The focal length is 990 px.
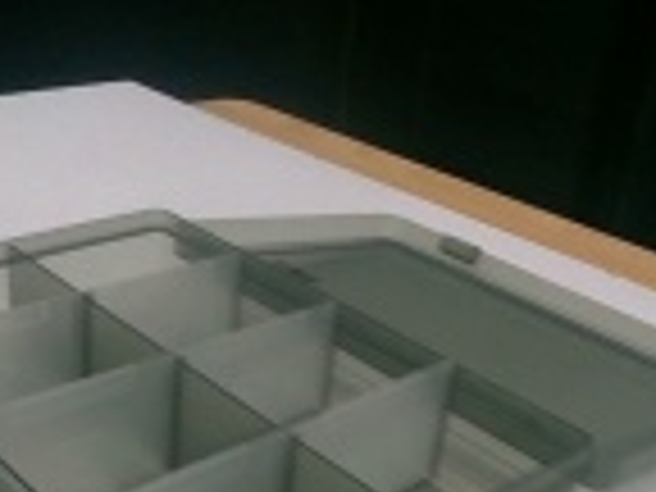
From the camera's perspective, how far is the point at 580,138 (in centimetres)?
163.5

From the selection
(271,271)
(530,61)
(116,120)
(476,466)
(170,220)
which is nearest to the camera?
(476,466)

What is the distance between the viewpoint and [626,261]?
536 millimetres

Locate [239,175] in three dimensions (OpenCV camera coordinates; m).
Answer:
(-0.050, -0.038, 0.562)

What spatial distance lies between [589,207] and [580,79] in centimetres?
20.5

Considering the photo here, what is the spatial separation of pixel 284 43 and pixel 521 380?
3.966 ft

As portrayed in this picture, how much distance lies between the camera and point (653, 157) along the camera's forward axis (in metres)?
1.635

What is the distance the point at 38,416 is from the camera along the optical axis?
247 millimetres

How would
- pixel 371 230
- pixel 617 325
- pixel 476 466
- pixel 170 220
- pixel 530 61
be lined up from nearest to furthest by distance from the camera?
pixel 476 466 < pixel 170 220 < pixel 617 325 < pixel 371 230 < pixel 530 61

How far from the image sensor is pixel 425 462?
290mm

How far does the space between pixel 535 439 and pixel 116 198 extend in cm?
30.2

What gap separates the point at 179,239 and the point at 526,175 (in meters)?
1.360

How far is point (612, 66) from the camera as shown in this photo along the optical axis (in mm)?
1581

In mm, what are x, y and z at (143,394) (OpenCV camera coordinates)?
(-51, 41, 269)

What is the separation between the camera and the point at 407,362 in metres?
0.298

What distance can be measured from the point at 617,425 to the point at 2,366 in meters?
0.203

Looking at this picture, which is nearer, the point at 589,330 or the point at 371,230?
the point at 589,330

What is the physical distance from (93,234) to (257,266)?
64 millimetres

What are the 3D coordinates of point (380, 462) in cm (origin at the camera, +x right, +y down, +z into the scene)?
(1.5, 6.1, 27.5)

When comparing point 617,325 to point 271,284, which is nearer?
point 271,284

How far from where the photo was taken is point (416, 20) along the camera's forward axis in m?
1.625

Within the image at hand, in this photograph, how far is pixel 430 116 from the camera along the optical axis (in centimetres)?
167.7

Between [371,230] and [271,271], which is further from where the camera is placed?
[371,230]
